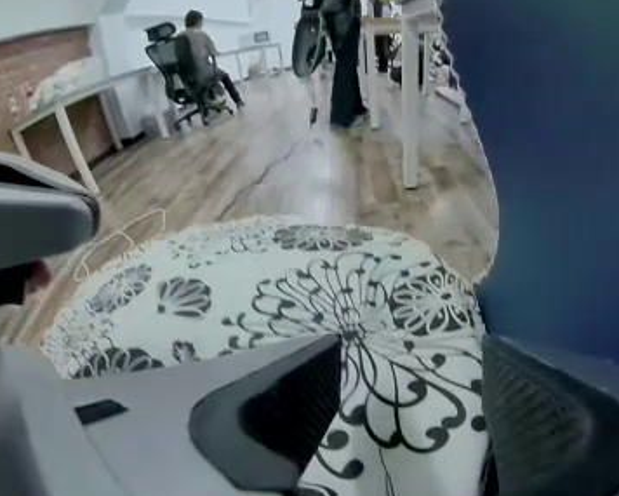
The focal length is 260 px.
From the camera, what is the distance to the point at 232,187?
4.769 ft

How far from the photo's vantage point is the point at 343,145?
5.230 feet

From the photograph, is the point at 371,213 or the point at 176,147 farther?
the point at 176,147

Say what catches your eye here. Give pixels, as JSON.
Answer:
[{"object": "cushion", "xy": [366, 463]}]

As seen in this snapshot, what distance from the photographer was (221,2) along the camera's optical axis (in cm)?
381.3

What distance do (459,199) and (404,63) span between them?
0.587 m

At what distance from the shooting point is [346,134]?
1734 millimetres

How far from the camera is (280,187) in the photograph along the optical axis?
1332 mm

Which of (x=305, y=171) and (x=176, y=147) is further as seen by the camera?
(x=176, y=147)

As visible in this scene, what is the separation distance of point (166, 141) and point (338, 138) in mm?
1996

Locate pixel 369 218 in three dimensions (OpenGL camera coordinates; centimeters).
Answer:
(22.6, 11.2, -99.1)

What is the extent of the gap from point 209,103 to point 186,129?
0.492 m

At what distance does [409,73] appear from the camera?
2.426 feet

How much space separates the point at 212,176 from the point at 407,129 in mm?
1218

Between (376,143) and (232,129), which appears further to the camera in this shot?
(232,129)

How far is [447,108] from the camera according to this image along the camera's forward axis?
190.8 cm

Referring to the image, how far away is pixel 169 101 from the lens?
293.6cm

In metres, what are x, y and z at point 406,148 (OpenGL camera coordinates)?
(0.373, 0.401, -0.953)
